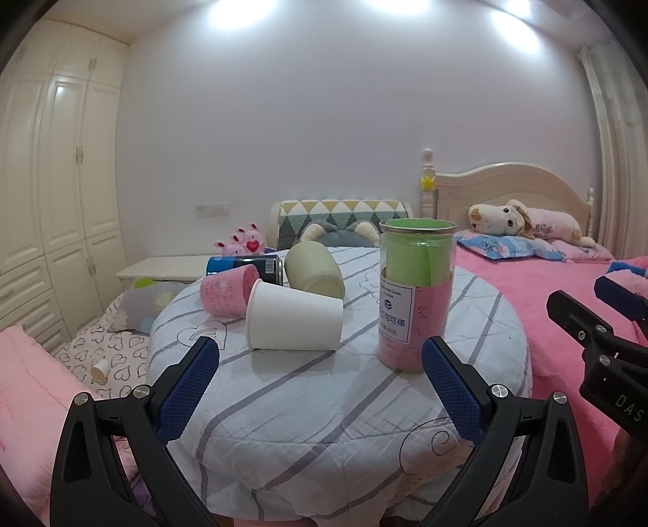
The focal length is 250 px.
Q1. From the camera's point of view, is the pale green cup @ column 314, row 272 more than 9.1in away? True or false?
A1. true

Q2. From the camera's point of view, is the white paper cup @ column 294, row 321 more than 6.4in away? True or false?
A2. true

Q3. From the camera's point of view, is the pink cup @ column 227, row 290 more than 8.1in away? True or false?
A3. true

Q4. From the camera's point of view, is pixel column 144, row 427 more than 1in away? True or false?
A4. true

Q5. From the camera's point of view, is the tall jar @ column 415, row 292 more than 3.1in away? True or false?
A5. true

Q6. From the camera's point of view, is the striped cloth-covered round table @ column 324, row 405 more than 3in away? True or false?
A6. true

